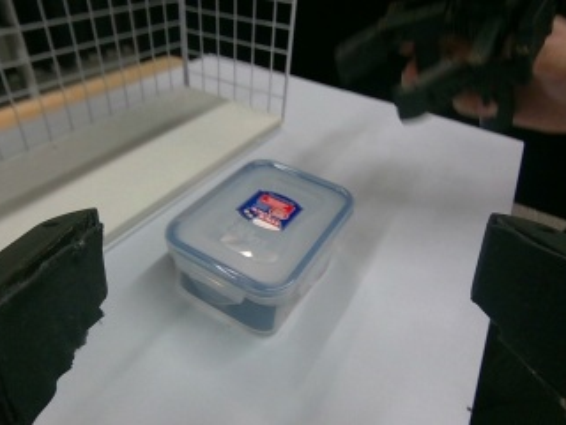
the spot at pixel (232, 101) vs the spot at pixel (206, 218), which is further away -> The spot at pixel (232, 101).
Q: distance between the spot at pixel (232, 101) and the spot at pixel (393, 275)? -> 0.308 metres.
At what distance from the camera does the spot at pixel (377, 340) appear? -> 0.251 metres.
